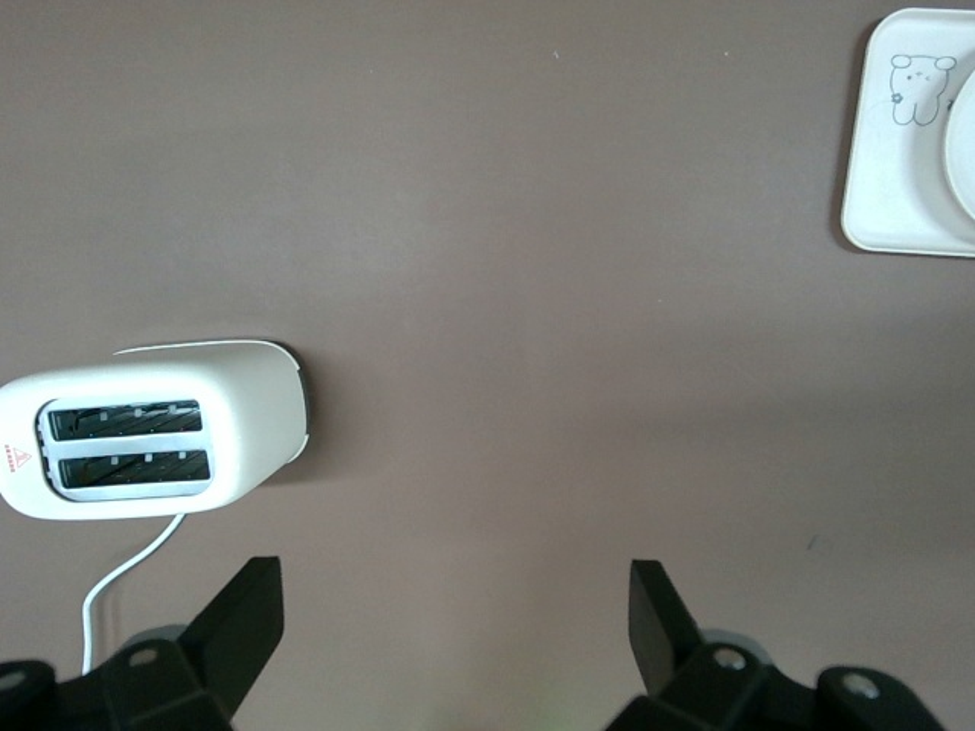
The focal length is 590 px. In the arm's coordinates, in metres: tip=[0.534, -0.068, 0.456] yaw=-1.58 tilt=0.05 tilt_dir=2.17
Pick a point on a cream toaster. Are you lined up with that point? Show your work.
Cream toaster: at (154, 442)
Going straight down, the gripper lands at: (500, 380)
Error right in the image ~ -0.288 m
Error up in the image ~ -0.030 m
Image right, in the arm's axes = (cos(yaw), sin(yaw)) = (cos(-1.58), sin(-1.58)) = (-0.009, -1.000)
Image up, in the arm's axes = (-sin(yaw), cos(yaw)) = (1.000, -0.009)
Move = error right * image right + error up * image up = -0.288 * (-0.009, -1.000) + (-0.030) * (1.000, -0.009) = (-0.027, 0.288) m
Goal = tip + move = (0.534, -0.068) + (-0.027, 0.288) = (0.507, 0.220) m
Length of the move = sqrt((-0.027)**2 + 0.288**2) = 0.289 m
Lined up (within 0.02 m)? 0.289 >= 0.02, so no
